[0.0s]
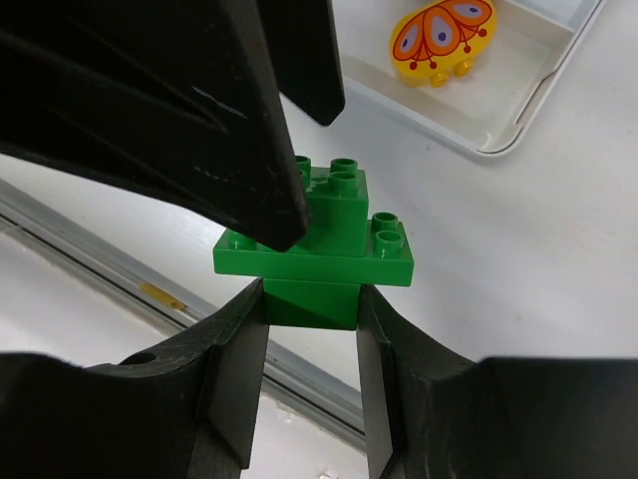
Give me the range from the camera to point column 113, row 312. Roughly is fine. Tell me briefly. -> About 14 inches from the camera.
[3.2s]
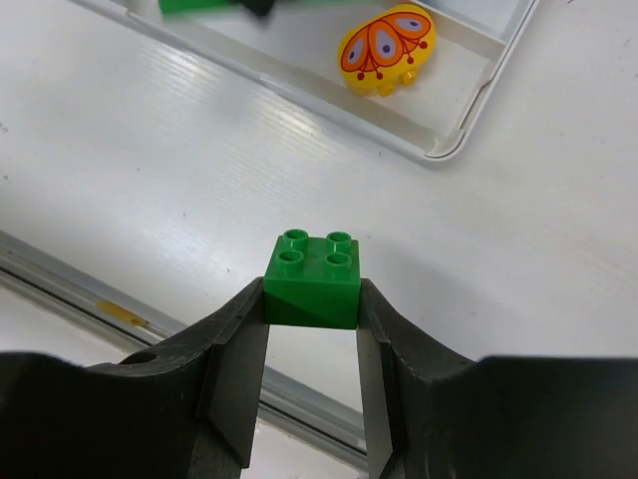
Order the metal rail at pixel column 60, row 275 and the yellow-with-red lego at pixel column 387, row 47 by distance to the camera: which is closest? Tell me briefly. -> The yellow-with-red lego, I think.
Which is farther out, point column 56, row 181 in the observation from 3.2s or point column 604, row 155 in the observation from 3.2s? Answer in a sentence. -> It would be point column 56, row 181 in the observation from 3.2s.
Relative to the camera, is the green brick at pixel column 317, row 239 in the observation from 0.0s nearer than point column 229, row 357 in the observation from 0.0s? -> Nope.
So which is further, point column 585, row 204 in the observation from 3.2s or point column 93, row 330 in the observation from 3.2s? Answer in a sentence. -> That's point column 93, row 330 in the observation from 3.2s.
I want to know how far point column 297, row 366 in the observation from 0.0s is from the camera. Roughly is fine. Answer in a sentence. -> That's 13 inches.
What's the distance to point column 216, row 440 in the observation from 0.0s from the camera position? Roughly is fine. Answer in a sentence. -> I'd say 3 inches.
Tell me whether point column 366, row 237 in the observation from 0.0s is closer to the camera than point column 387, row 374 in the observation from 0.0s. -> Nope.
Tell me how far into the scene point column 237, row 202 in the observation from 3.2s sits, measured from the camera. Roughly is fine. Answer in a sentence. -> The depth is 12 inches.
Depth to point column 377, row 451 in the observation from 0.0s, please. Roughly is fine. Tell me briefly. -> Looks like 3 inches.
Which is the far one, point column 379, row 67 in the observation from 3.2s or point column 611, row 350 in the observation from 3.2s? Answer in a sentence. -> Point column 611, row 350 in the observation from 3.2s is more distant.
